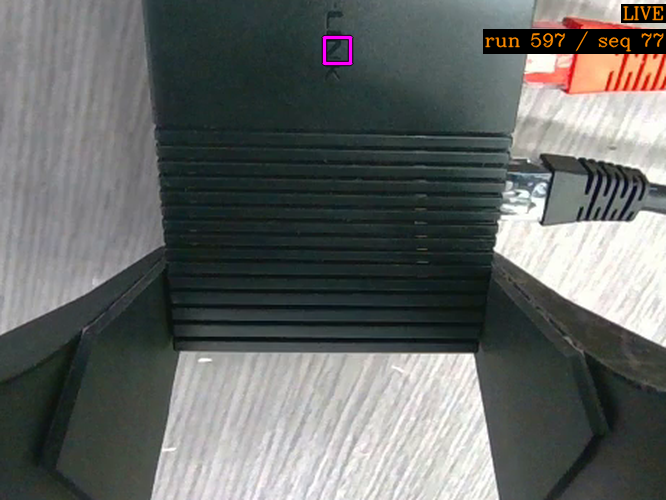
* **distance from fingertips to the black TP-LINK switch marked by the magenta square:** 6.0 centimetres
